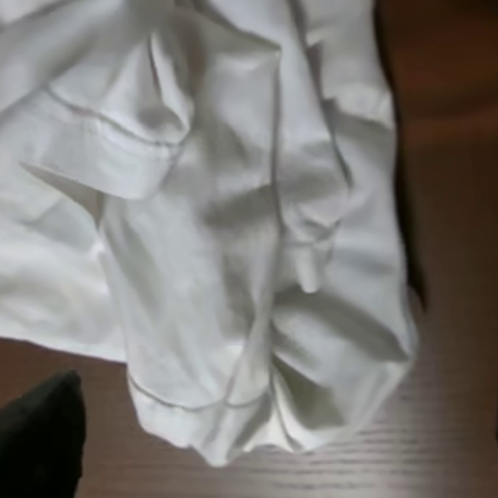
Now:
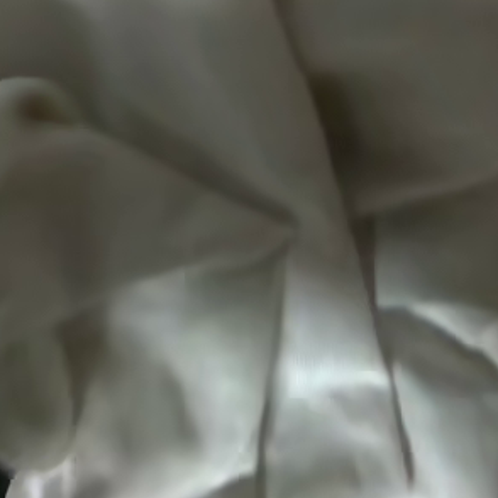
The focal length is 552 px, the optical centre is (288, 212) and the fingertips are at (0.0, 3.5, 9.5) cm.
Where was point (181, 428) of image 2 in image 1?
[238, 149]
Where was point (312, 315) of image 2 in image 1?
[293, 100]
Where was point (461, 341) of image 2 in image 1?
[361, 121]
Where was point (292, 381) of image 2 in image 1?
[285, 138]
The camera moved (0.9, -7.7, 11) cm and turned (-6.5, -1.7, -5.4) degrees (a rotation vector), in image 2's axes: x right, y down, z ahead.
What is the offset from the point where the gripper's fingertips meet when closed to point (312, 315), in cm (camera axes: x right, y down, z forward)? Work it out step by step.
Same point in image 1: (293, 100)
Lens distortion: small
Without the rotation = (293, 100) rotated by (6.5, 1.7, 5.4) degrees = (324, 35)
Shift in y = 35 − 315 = -280 px
Pixels from centre = 35 − 212 = -177 px
Depth = (focal length × move down − pixels from centre × move ahead) ÷ shift = (552 × (-7.7) − (-177) × 11) ÷ (-280) = (-4250.4 − (-1947)) ÷ (-280) = -2303.4 ÷ (-280) = 8.2 cm
Right of the camera = (x − centre x) × depth ÷ focal length = (312 − 288) × 8.2 ÷ 552 = 0.4 cm
Down from the camera = (y − centre y) × depth ÷ focal length = (315 − 212) × 8.2 ÷ 552 = 1.5 cm
From the fingertips = (right, down, depth) − fingertips = (0.4, 1.5, 8.2) − (0.0, 3.5, 9.5) = (0.4, -2.0, -1.3) cm
If I closed now, would that point be between the fingertips? no
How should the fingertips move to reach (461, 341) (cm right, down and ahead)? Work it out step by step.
Same point in image 1: (361, 121)
Lens distortion: small
Without the rotation = (361, 121) rotated by (6.5, 1.7, 5.4) degrees = (391, 63)
Shift in y = 63 − 341 = -278 px
Pixels from centre = 63 − 212 = -149 px
Depth = (focal length × move down − pixels from centre × move ahead) ÷ shift = (552 × (-7.7) − (-149) × 11) ÷ (-278) = (-4250.4 − (-1639)) ÷ (-278) = -2611.4 ÷ (-278) = 9.4 cm
Right of the camera = (x − centre x) × depth ÷ focal length = (461 − 288) × 9.4 ÷ 552 = 2.9 cm
Down from the camera = (y − centre y) × depth ÷ focal length = (341 − 212) × 9.4 ÷ 552 = 2.2 cm
From the fingertips = (right, down, depth) − fingertips = (2.9, 2.2, 9.4) − (0.0, 3.5, 9.5) = (2.9, -1.3, -0.1) cm
If I closed now, would that point be between the fingertips? maybe
